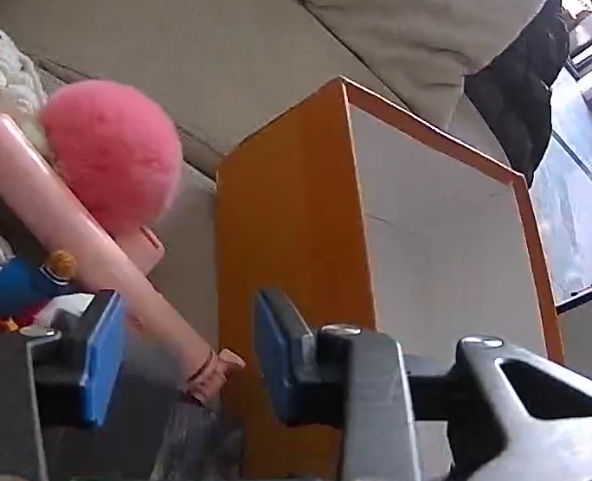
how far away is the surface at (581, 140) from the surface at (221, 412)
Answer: 92.1 inches
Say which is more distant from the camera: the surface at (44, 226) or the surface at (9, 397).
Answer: the surface at (44, 226)
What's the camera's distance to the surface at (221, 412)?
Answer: 12.9 inches
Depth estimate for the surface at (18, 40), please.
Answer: 14.6 inches
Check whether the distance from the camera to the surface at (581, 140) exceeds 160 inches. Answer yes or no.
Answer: no
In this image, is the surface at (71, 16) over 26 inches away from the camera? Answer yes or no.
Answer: no
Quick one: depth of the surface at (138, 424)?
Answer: 11.0 inches
